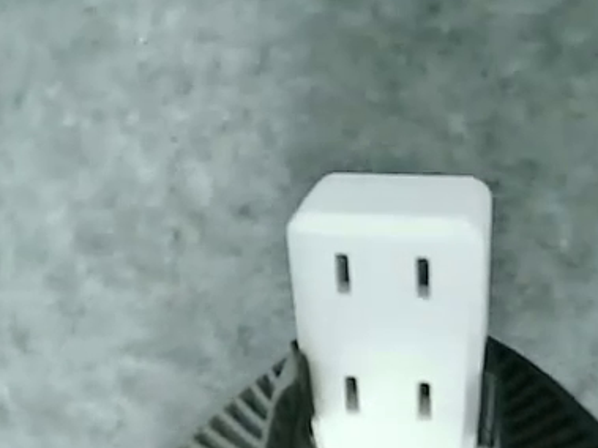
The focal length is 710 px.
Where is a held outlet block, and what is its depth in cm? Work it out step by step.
Position in the image: (390, 250)
Endpoints: (296, 326), (487, 331)
Span in pixels = √((487 − 296)² + (331 − 326)²) = 191 px
Physical span ≈ 3.0 cm
Distance = focal length × physical span ÷ span in pixels = 710 × 3.0 ÷ 191 = 11.2 cm
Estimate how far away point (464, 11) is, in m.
0.11
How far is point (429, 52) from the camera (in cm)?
11.4
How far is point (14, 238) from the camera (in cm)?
13.8
